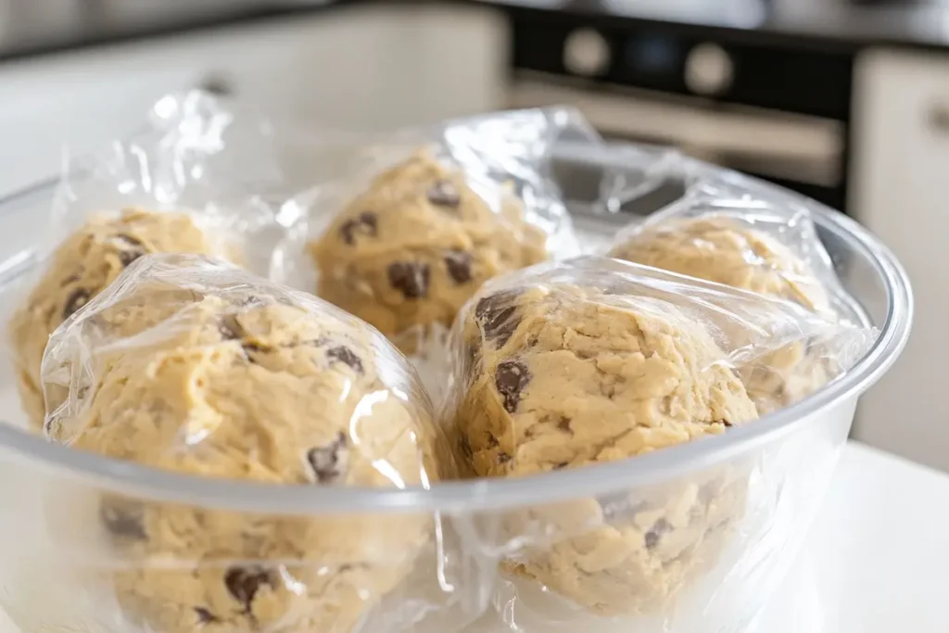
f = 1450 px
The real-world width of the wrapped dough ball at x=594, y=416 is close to 9.0 cm.
